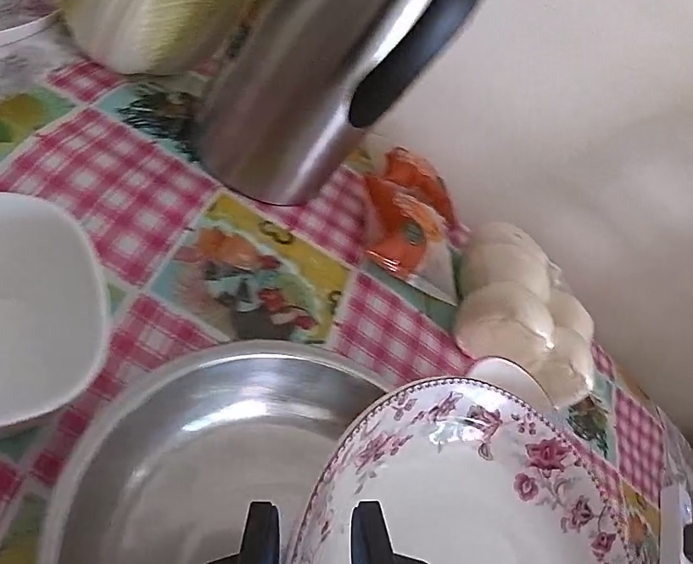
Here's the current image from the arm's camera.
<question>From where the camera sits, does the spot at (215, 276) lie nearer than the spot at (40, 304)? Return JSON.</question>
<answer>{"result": false}</answer>
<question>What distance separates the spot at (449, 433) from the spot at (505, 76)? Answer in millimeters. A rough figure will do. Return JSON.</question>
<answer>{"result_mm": 424}</answer>
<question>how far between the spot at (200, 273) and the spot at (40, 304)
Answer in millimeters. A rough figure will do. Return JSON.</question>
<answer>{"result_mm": 106}</answer>
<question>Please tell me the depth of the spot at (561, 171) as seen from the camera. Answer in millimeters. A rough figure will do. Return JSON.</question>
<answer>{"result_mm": 531}</answer>
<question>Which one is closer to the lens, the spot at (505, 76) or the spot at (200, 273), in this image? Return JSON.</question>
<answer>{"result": "spot at (200, 273)"}</answer>
